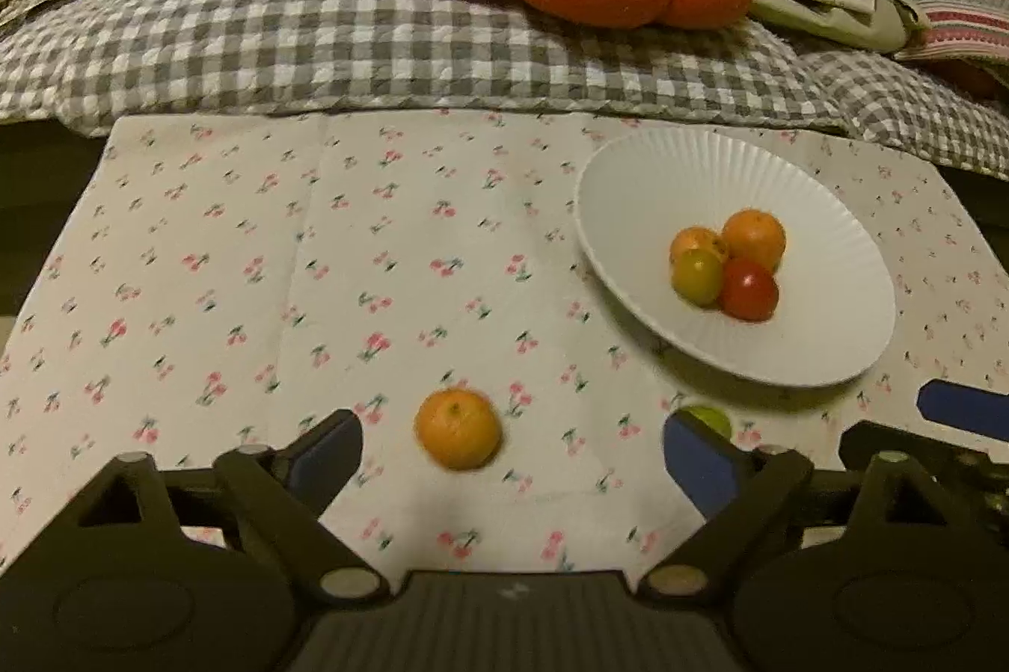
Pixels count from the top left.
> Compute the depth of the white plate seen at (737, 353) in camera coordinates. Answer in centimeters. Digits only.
26.6
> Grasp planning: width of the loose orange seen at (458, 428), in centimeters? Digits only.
3.6
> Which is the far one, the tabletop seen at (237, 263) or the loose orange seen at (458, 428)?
tabletop
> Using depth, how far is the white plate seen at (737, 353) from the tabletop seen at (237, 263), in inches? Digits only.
11.1
